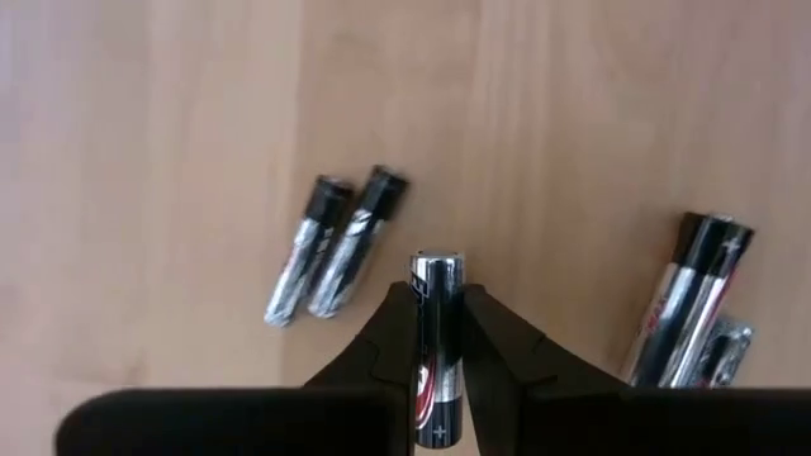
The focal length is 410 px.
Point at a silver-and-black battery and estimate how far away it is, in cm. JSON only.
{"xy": [331, 198], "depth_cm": 10.6}
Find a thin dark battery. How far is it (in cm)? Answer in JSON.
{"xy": [437, 266], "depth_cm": 9.5}
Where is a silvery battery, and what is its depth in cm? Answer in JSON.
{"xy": [725, 348], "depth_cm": 9.6}
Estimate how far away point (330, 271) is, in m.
0.11
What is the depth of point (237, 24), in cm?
11.2
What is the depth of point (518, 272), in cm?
10.8
